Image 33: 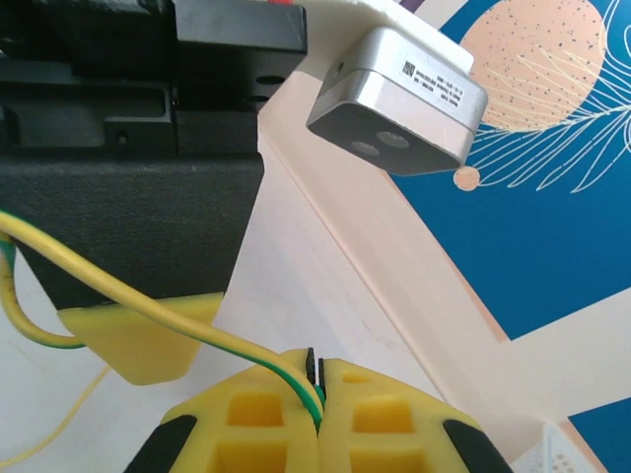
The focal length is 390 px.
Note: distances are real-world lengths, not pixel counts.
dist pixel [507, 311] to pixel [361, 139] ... 51 cm
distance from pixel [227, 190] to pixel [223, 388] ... 4 cm
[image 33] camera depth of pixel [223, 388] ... 7 cm
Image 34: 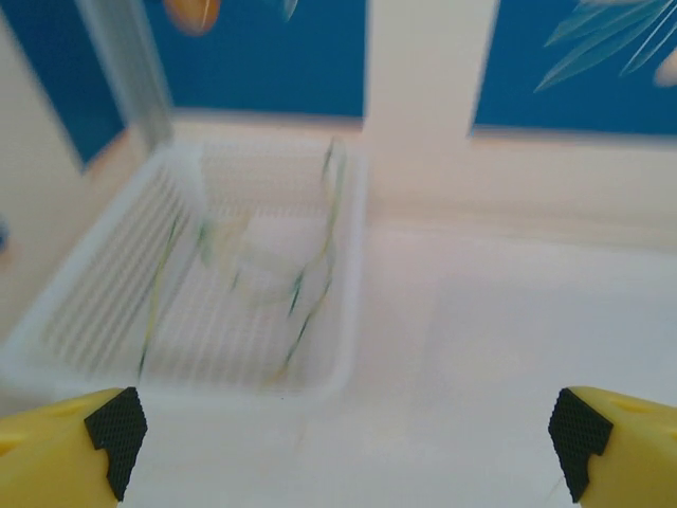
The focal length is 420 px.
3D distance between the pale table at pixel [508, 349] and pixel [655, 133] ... 29 cm
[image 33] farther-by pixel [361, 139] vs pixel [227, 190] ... 4 cm
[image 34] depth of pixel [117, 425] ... 9 cm
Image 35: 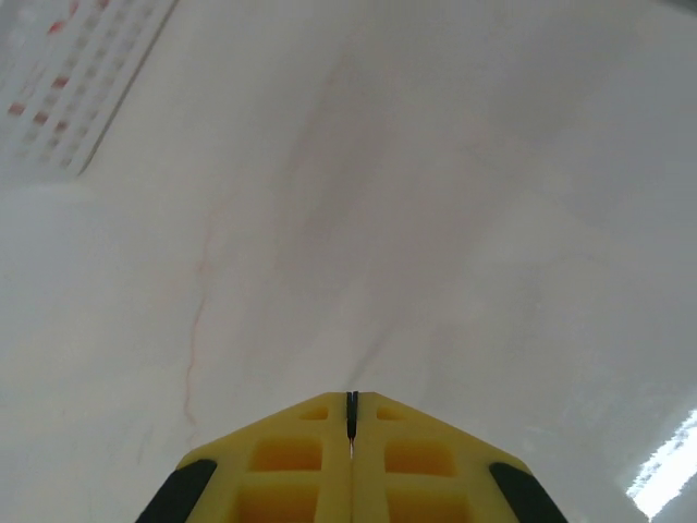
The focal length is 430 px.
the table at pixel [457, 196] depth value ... 18 cm
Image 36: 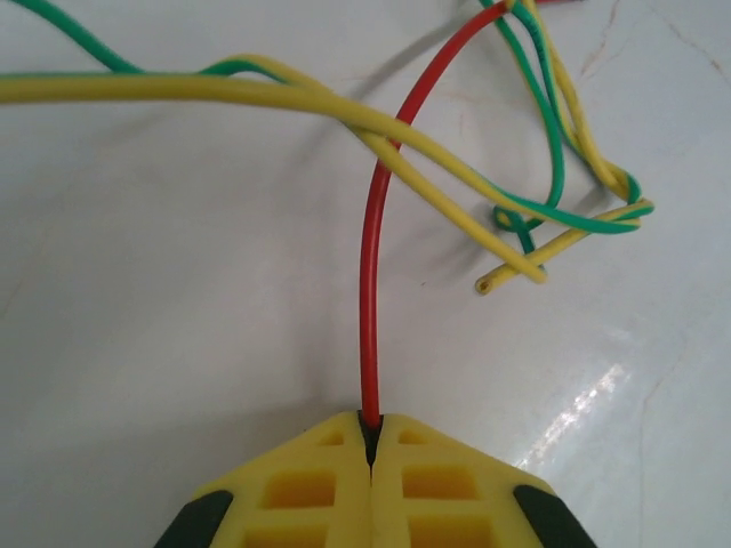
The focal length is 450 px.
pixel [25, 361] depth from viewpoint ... 9 cm
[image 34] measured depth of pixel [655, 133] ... 45 cm
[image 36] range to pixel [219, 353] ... 10 cm
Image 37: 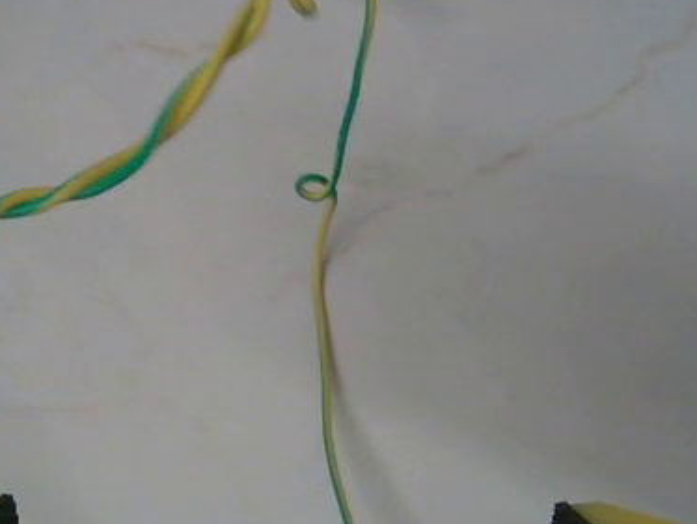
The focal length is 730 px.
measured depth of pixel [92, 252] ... 28 cm
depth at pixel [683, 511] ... 20 cm
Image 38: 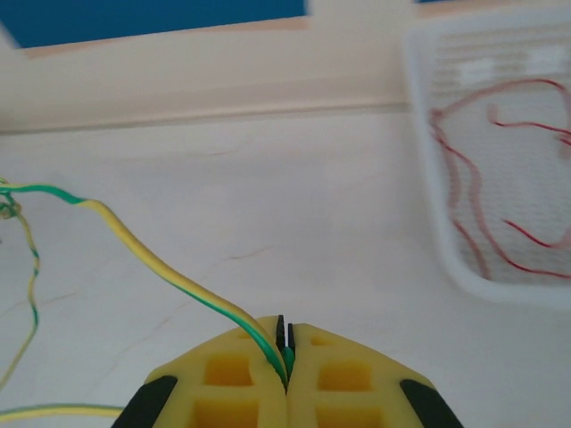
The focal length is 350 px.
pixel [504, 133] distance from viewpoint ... 42 cm
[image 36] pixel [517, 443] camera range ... 10 cm
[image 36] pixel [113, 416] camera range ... 9 cm
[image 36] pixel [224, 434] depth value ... 9 cm
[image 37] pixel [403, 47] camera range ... 28 cm
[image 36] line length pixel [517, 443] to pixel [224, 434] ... 6 cm
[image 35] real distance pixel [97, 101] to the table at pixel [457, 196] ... 22 cm
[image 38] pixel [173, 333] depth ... 35 cm
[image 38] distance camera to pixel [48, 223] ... 46 cm
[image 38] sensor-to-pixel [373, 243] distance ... 38 cm
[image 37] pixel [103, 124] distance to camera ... 31 cm
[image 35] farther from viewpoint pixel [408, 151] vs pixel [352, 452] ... pixel [408, 151]
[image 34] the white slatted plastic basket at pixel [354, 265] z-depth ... 36 cm
